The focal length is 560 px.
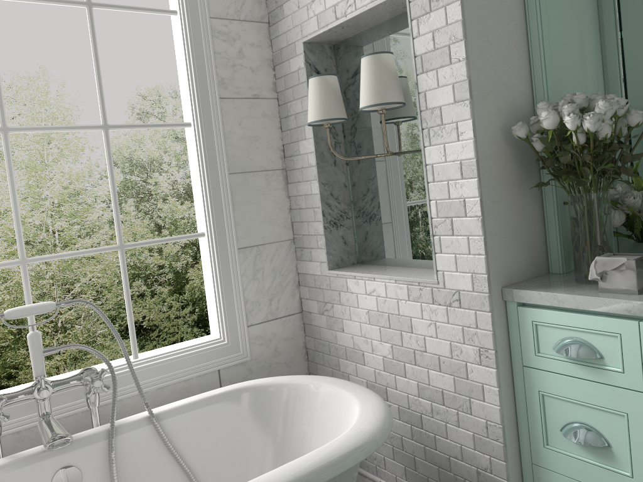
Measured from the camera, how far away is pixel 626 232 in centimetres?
229

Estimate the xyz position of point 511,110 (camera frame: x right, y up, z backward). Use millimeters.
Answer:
(689, 387, -2017)

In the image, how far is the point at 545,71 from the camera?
205 cm

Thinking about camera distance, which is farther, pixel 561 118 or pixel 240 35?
pixel 240 35

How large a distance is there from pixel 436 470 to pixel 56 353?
6002 millimetres

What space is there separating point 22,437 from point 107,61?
242 inches

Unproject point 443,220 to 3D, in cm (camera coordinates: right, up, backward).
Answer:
(45, -1, -205)

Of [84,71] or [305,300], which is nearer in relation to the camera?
[305,300]

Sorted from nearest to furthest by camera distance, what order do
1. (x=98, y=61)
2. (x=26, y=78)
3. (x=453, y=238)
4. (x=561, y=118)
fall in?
(x=561, y=118) → (x=453, y=238) → (x=98, y=61) → (x=26, y=78)

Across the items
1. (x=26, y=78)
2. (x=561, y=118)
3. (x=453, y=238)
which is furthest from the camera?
(x=26, y=78)

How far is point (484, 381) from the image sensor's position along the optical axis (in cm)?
198

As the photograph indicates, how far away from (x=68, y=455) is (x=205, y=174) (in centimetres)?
128

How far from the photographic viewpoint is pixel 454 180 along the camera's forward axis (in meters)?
1.99

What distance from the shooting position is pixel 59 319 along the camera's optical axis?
6.92 meters

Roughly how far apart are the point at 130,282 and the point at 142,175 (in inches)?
57.2

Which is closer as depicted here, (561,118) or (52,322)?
(561,118)

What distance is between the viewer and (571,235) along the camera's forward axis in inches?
74.9

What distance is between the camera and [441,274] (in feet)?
6.86

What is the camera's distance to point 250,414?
7.71ft

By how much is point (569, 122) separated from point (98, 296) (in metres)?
6.70

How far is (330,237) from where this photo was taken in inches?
106

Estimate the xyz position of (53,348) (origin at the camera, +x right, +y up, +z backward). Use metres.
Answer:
(-1.00, -0.49, -2.08)

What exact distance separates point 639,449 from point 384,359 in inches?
40.4
